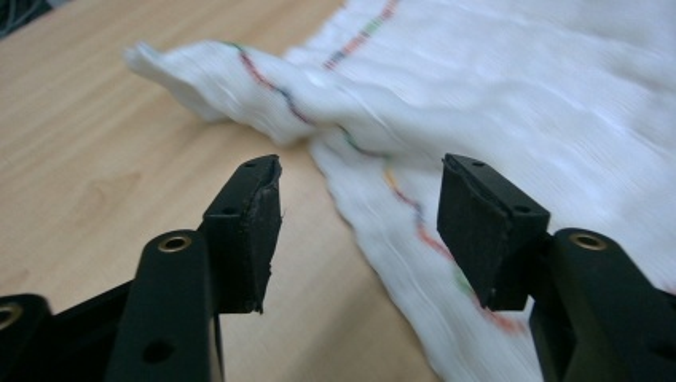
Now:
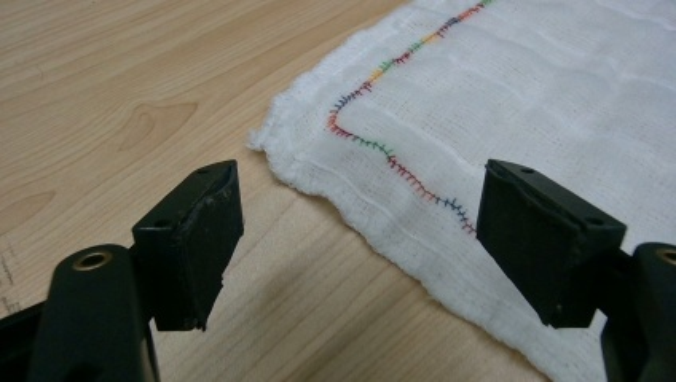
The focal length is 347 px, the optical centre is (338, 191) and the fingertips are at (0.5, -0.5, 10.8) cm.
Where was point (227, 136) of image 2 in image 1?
[165, 200]
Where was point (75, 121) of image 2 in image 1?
[41, 205]
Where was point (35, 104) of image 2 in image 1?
[7, 193]
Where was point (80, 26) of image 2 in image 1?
[39, 113]
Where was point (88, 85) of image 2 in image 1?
[49, 169]
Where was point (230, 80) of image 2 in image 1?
[166, 147]
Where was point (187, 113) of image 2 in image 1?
[131, 184]
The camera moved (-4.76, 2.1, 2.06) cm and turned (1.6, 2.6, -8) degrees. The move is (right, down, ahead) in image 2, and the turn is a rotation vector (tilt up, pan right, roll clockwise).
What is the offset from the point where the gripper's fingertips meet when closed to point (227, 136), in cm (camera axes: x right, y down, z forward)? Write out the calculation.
In image 1: (165, 200)
Lens distortion: small
Without the rotation = (165, 200) rotated by (-1.6, -2.6, 8) degrees = (145, 184)
Parallax in x = 145 - 227 = -82 px
Pixels from centre = 145 - 338 = -193 px
Depth = (focal length · move right - pixels from centre · move ahead) / parallax = (347 · (-4.76) - (-193) · 2.06) / (-82) = (-1651.72 - (-397.58)) / (-82) = -1254.14 / (-82) = 15.3 cm
Right of the camera = (x - centre x) · depth / focal length = (227 - 338) · 15.3 / 347 = -4.9 cm
Down from the camera = (y - centre y) · depth / focal length = (136 - 191) · 15.3 / 347 = -2.4 cm
Offset = (right, down, depth) - fingertips = (-4.9, -2.4, 15.3) - (0.5, -0.5, 10.8) = (-5.4, -1.9, 4.5) cm
Between the fingers? no
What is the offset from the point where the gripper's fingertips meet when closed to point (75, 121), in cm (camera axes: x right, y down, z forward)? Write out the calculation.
In image 1: (41, 205)
Lens distortion: small
Without the rotation = (41, 205) rotated by (-1.6, -2.6, 8) degrees = (13, 171)
Parallax in x = 13 - 75 = -62 px
Pixels from centre = 13 - 338 = -325 px
Depth = (focal length · move right - pixels from centre · move ahead) / parallax = (347 · (-4.76) - (-325) · 2.06) / (-62) = (-1651.72 - (-669.5)) / (-62) = -982.22 / (-62) = 15.8 cm
Right of the camera = (x - centre x) · depth / focal length = (75 - 338) · 15.8 / 347 = -12.0 cm
Down from the camera = (y - centre y) · depth / focal length = (121 - 191) · 15.8 / 347 = -3.2 cm
Offset = (right, down, depth) - fingertips = (-12.0, -3.2, 15.8) - (0.5, -0.5, 10.8) = (-12.5, -2.7, 5.0) cm
Between the fingers? no
